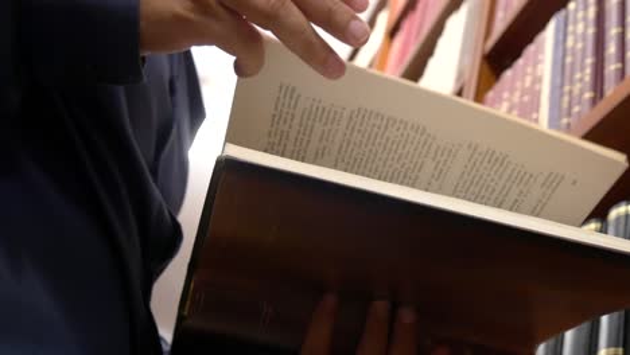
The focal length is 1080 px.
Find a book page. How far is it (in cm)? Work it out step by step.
Position in the image: (417, 139)
Edge pixels: (234, 96), (611, 184)
Span in the image = sqrt((611 - 234)^2 + (184 - 96)^2) = 387 px
Physical span: about 23.0 cm
Depth = focal length * physical span / span in the image = 1080 * 23.0 / 387 = 64.2 cm
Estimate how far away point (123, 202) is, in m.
0.640
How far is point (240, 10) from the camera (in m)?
0.589
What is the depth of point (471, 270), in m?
0.592
